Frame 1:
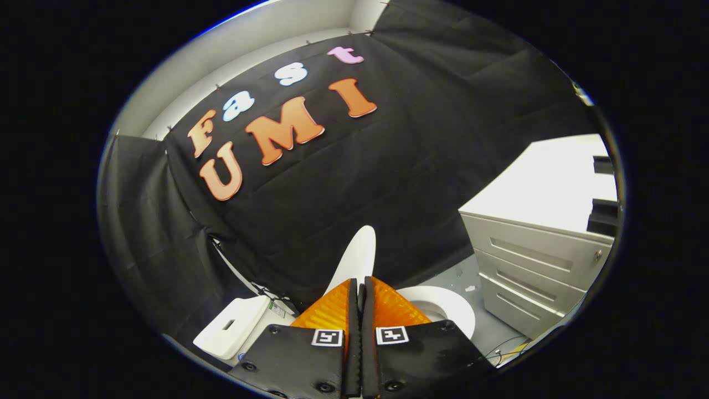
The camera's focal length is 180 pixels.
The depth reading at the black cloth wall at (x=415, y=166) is thirty-six inches.
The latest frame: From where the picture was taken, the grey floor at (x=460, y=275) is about thirty-nine inches away.
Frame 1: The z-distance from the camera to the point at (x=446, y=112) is thirty-four inches.
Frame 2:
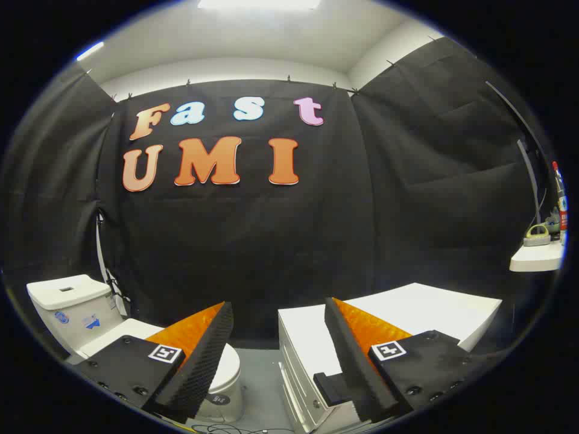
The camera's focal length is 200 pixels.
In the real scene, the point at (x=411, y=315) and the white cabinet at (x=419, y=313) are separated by one inch, point to point.
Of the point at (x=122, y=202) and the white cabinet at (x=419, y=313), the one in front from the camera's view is the white cabinet at (x=419, y=313).
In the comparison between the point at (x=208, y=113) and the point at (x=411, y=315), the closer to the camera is the point at (x=411, y=315).
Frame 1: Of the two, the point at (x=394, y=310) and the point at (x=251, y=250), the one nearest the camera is the point at (x=394, y=310).
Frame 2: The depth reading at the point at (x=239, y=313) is forty inches.
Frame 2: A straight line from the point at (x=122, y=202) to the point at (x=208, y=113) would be thirty-five inches long.
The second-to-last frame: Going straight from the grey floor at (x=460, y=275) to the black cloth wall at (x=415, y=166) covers thirty-three inches.
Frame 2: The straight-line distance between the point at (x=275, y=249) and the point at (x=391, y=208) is twenty-eight inches.
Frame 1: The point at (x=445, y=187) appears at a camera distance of thirty-seven inches.
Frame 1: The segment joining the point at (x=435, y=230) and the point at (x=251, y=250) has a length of forty-seven inches.
